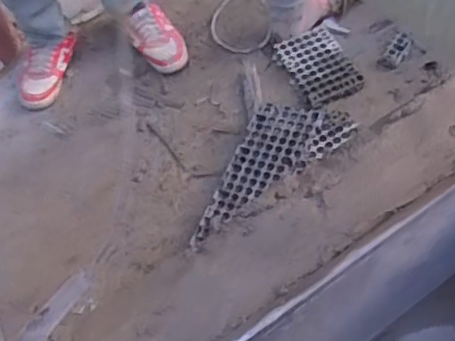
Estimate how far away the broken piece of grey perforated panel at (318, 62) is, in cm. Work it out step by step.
Endpoints: (295, 37), (340, 99)
True size: about 18.8 cm
Size in the image = sqrt((340 - 295)^2 + (99 - 37)^2) = 77 px
Focal length: about 590 px
Depth = focal length * true size / size in the image = 590 * 18.8 / 77 = 144.1 cm
